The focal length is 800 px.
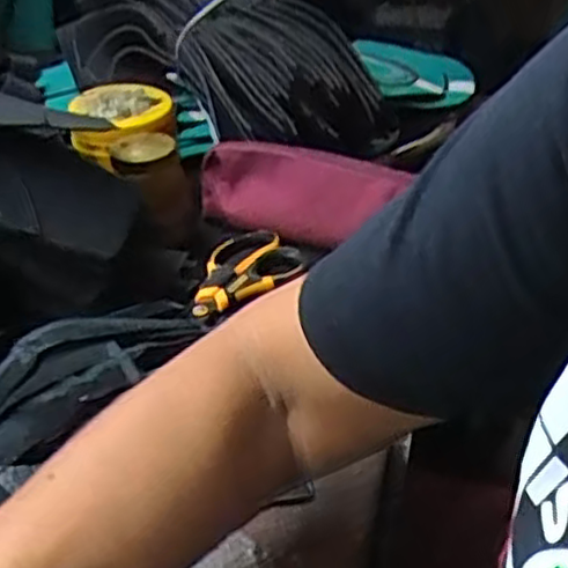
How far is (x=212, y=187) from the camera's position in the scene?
0.714 m

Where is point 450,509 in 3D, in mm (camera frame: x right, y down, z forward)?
(128, 173, 610)

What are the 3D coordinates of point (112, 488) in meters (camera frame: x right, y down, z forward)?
(-0.066, 0.079, 0.306)

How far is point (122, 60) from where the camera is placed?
0.799 meters

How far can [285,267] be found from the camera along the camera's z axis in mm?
646

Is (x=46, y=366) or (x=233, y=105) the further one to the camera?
(x=233, y=105)

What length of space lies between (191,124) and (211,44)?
96mm

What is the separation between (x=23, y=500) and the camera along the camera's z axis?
0.310 meters

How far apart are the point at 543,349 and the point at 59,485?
19.0cm

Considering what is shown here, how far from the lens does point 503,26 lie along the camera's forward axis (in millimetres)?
1787

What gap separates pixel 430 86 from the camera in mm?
889

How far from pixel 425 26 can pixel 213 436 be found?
1799 mm

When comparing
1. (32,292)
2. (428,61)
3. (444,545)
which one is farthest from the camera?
(428,61)

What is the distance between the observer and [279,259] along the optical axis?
653 mm

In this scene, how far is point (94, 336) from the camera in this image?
0.503 m

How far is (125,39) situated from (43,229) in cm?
35.8

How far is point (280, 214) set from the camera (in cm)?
67.6

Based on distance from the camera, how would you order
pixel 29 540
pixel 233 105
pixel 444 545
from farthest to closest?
pixel 233 105
pixel 444 545
pixel 29 540

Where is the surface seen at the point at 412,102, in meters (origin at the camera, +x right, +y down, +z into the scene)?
(0.134, -0.189, 0.851)

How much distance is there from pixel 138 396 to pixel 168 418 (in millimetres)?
23

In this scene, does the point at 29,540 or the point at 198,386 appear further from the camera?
the point at 198,386

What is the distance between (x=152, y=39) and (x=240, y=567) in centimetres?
56.3

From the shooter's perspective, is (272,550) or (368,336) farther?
(272,550)
